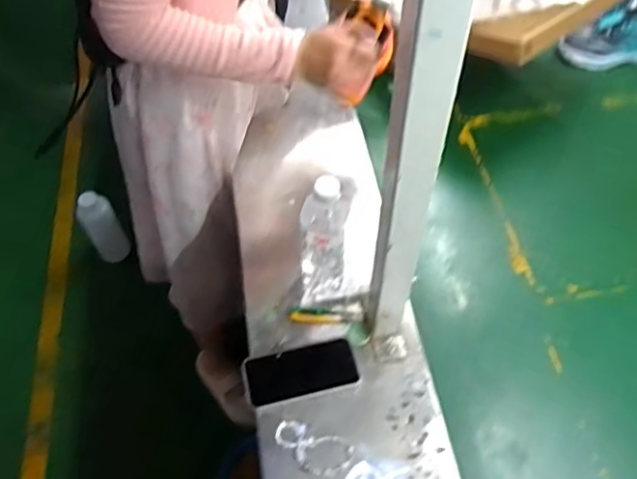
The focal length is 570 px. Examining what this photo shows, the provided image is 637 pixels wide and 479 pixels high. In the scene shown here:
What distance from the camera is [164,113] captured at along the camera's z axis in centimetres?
89.6

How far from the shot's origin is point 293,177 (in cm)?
94.4

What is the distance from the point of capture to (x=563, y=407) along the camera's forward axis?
76.7cm

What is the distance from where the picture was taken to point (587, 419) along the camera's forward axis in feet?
2.480

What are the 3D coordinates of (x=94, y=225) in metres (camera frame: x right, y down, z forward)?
(-0.604, -0.038, 1.548)

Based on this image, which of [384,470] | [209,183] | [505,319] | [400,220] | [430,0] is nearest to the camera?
[430,0]

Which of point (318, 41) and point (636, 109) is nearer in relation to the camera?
point (318, 41)

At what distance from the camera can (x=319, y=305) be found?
0.826m

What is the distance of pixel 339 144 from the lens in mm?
1010

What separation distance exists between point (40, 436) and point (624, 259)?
135.7 cm

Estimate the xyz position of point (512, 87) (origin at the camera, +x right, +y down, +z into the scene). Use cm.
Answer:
(36.4, -28.4, 107.5)

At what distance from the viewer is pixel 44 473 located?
1.361 m

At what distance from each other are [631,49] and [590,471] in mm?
811

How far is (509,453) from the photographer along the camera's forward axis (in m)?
0.734

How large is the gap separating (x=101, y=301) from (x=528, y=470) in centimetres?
120.2

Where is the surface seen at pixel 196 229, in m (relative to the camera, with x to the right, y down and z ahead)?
(-0.217, -0.018, 1.023)

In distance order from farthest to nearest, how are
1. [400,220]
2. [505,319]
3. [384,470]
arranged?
[505,319] > [384,470] > [400,220]

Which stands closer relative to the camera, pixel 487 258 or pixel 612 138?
pixel 487 258

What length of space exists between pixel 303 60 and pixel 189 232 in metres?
0.411

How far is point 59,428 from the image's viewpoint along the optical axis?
144.2 cm

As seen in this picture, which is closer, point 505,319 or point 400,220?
point 400,220

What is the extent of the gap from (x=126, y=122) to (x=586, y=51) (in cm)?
86.2

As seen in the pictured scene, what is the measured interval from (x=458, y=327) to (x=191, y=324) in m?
0.677
